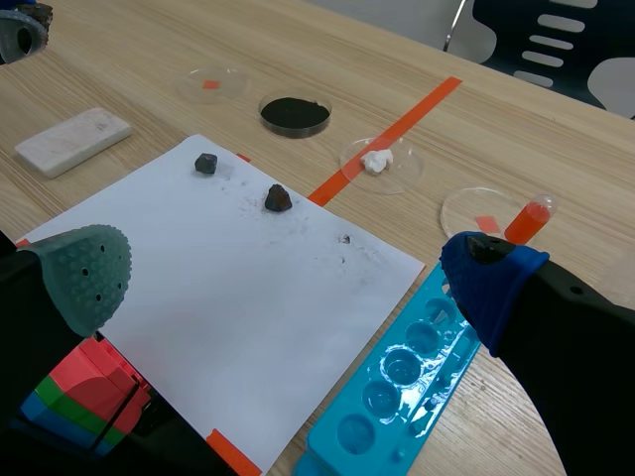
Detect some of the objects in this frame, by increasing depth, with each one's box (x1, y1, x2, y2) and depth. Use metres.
blue plastic tube rack: [294, 264, 480, 476], 0.230 m
white paper sheet: [27, 136, 423, 473], 0.307 m
red-capped plastic tube: [505, 194, 557, 245], 0.325 m
dark rock: [265, 184, 293, 212], 0.370 m
clear petri dish: [441, 186, 522, 239], 0.391 m
dark rock: [194, 154, 217, 175], 0.395 m
clear petri dish: [340, 138, 424, 194], 0.428 m
clear petri dish: [258, 88, 332, 139], 0.479 m
clear petri dish: [175, 65, 249, 104], 0.515 m
black chair: [473, 0, 635, 108], 1.038 m

